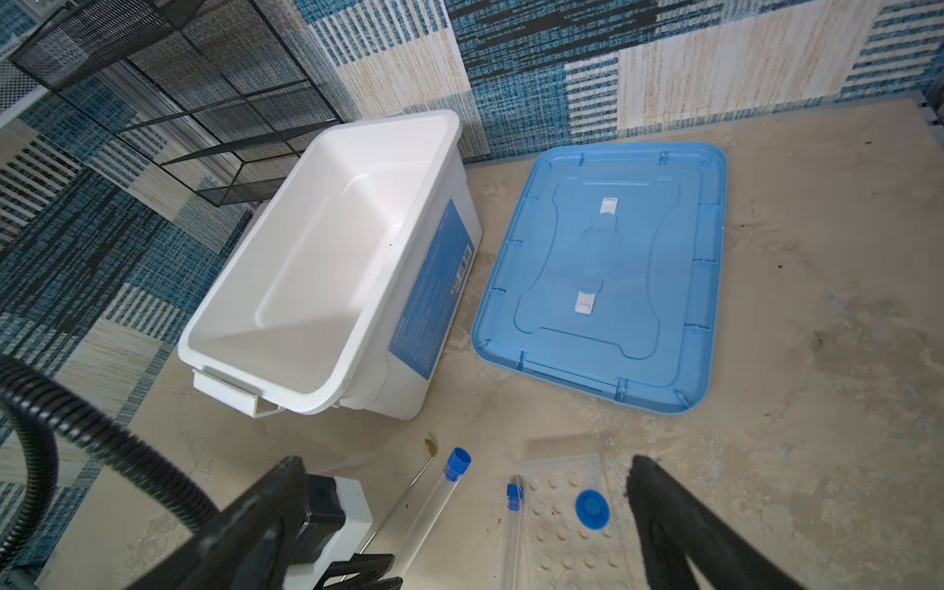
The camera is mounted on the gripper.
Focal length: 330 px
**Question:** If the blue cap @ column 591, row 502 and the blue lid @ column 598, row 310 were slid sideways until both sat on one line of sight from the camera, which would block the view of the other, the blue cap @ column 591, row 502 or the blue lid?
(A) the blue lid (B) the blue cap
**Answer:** (B) the blue cap

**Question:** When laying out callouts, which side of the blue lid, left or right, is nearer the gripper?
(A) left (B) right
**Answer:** (A) left

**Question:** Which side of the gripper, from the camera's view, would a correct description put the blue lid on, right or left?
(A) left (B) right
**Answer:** (B) right

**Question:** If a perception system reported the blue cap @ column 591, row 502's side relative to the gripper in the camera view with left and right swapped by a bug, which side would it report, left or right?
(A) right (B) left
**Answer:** (B) left

